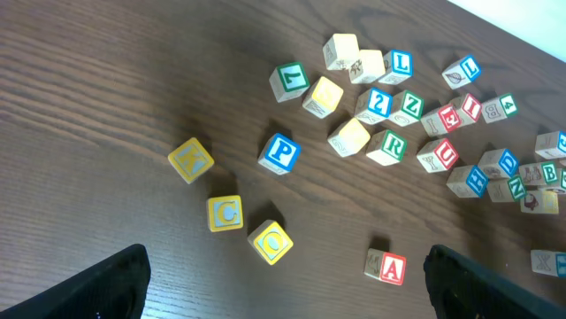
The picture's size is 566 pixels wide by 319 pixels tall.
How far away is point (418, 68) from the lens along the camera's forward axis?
1.311ft

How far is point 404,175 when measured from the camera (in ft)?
1.195

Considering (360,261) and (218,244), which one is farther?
(360,261)

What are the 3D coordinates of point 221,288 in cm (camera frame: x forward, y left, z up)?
(27.8, 6.2, -12.5)

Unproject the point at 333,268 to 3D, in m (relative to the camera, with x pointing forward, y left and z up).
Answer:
(0.317, -0.054, -0.119)

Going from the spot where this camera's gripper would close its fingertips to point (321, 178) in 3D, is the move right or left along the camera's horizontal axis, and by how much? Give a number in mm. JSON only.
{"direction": "right", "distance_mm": 42}

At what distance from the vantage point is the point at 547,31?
1.509ft

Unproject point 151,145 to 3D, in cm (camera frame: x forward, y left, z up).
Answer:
(27.8, 13.0, 1.4)

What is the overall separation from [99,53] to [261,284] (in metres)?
0.278

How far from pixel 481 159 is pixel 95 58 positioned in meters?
0.491

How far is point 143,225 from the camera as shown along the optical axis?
0.265 metres

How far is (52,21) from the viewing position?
0.268 m

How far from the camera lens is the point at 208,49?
1.017ft

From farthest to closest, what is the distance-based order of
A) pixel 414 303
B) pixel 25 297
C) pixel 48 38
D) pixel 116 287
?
pixel 414 303 > pixel 48 38 > pixel 25 297 > pixel 116 287

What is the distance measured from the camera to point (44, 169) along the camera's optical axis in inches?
9.77

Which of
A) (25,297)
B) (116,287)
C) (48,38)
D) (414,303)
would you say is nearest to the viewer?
(116,287)

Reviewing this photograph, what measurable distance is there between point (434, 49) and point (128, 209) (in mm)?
443

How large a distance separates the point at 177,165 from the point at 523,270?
1.581ft

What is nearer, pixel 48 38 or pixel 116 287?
pixel 116 287

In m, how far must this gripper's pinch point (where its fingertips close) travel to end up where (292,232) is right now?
0.217

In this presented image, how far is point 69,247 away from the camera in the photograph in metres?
0.245

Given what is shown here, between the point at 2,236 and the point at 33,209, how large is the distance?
28mm

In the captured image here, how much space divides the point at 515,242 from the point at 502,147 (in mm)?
138

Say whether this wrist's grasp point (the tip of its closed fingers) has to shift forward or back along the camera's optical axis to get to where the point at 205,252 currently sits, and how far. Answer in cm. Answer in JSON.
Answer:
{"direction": "forward", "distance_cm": 18.3}

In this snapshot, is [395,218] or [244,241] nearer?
[244,241]

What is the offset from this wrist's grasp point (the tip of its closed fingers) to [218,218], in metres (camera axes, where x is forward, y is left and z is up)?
(0.163, 0.059, -0.019)

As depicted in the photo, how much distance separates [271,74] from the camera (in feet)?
1.078
